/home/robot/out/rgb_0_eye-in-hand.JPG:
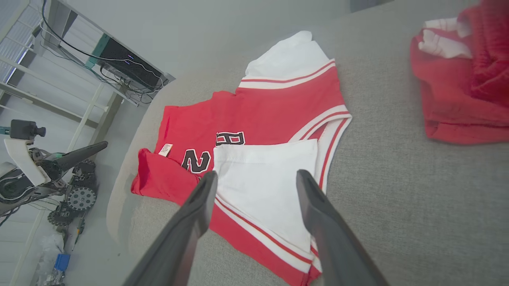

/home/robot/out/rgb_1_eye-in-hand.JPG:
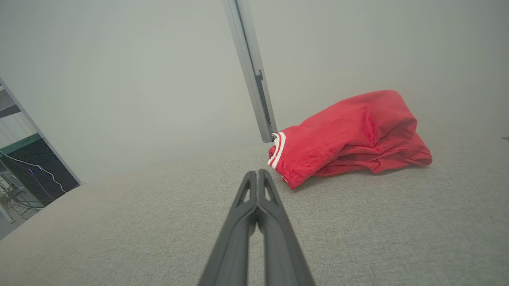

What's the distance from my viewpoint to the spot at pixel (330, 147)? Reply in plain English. Estimated at 24.5 cm.
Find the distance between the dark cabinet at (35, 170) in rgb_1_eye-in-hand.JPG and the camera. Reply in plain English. It's roughly 115.9 cm from the lens.
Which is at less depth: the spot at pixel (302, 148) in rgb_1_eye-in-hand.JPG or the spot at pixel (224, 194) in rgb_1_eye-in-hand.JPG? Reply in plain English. The spot at pixel (302, 148) in rgb_1_eye-in-hand.JPG is closer.
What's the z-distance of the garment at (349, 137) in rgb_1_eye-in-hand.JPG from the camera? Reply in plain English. It's 24.2 cm away.
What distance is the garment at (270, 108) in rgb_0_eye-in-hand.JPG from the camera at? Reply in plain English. It's roughly 27.7 cm from the lens.
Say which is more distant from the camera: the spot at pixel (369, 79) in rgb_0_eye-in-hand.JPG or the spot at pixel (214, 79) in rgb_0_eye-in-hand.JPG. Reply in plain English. The spot at pixel (214, 79) in rgb_0_eye-in-hand.JPG, by depth.
